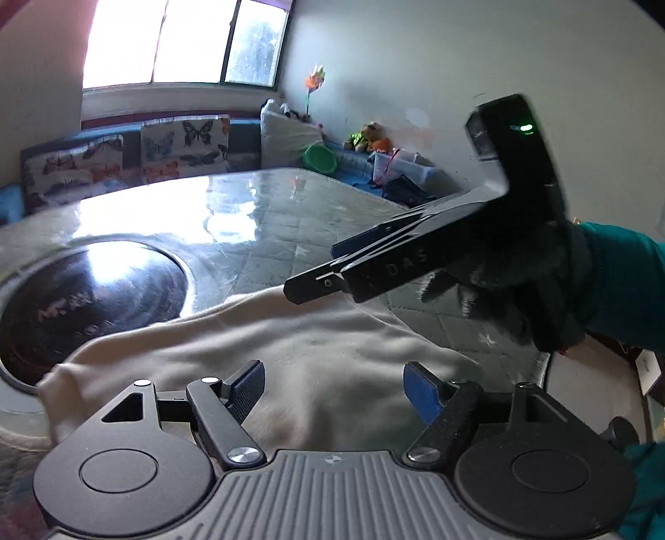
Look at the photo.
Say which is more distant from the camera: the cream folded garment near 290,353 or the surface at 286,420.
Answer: It would be the cream folded garment near 290,353.
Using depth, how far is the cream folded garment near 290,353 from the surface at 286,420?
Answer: Roughly 5.1 centimetres.
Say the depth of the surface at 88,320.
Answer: The camera is 21.1 centimetres from the surface at 88,320.
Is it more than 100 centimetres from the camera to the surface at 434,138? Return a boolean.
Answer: true
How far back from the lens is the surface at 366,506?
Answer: Estimated at 4.5 centimetres.
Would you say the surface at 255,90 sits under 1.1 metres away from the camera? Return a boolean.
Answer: false
